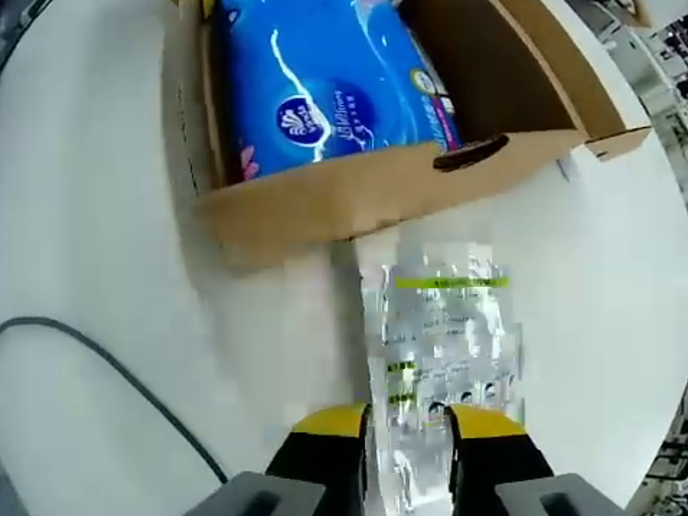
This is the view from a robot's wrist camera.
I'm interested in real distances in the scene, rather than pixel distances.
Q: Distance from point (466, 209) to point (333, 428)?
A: 0.150 m
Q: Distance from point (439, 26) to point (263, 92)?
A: 0.129 m
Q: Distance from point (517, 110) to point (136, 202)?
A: 0.207 m
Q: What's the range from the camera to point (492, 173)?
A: 0.113 m
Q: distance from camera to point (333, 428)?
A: 0.091 m
